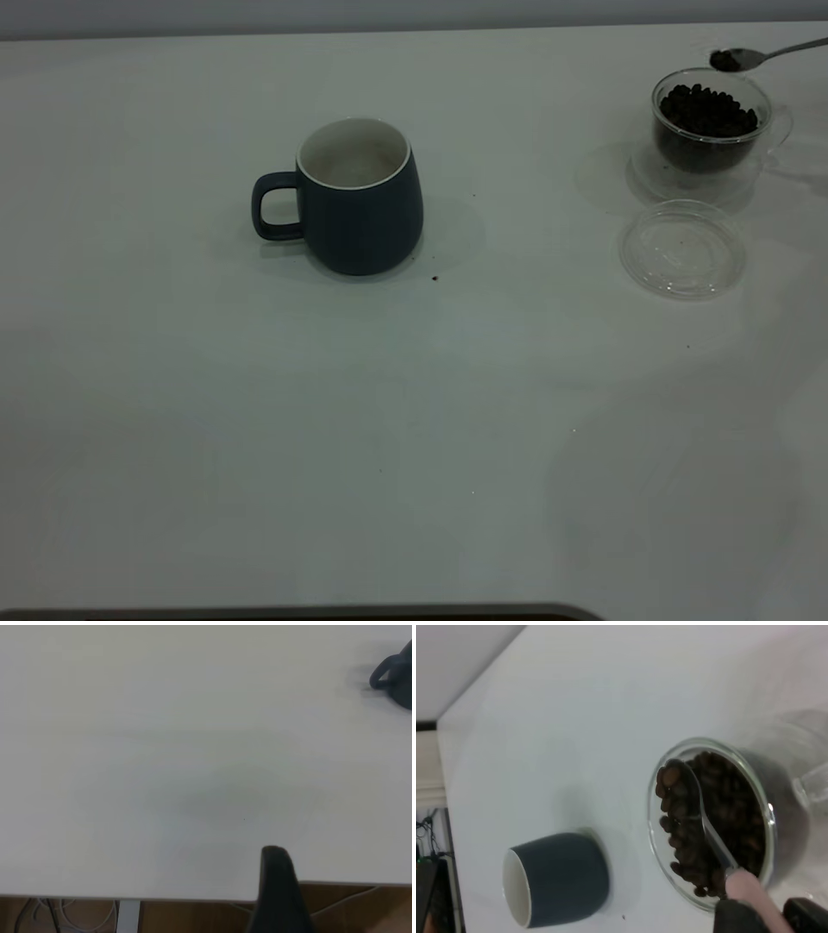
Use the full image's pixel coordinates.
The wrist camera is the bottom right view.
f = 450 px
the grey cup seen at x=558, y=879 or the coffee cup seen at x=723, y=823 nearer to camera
the coffee cup
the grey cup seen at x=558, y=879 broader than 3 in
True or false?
true
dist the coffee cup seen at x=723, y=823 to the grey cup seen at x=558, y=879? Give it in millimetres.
228 mm
